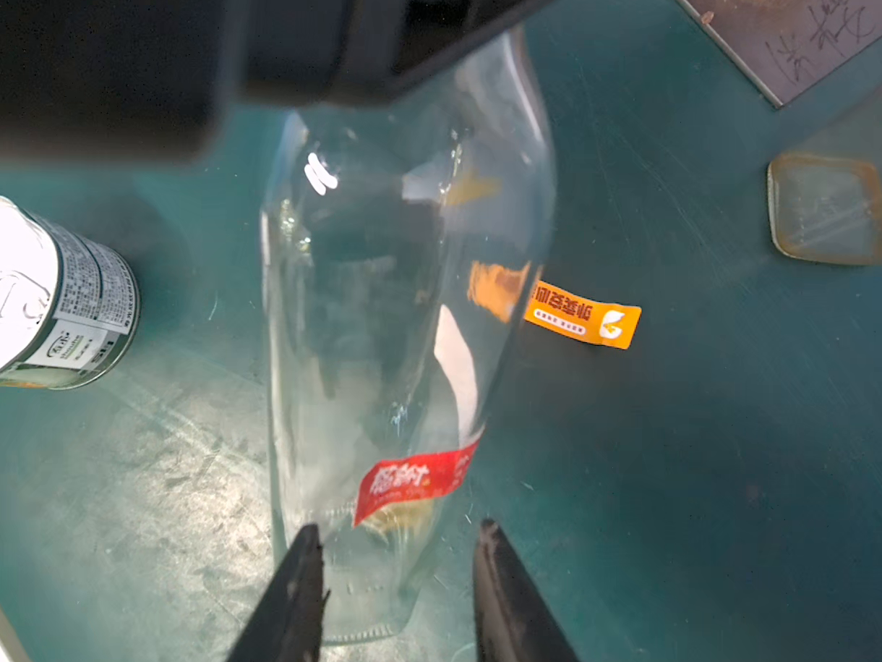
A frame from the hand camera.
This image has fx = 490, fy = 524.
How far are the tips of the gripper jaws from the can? About 20.9 centimetres straight-line.
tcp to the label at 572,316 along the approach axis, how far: Something like 15.5 centimetres.
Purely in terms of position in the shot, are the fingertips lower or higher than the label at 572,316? In the shot, the fingertips appear lower than the label at 572,316.
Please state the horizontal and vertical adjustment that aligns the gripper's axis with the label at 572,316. The gripper should go 9.4 centimetres right and 3.8 centimetres down.
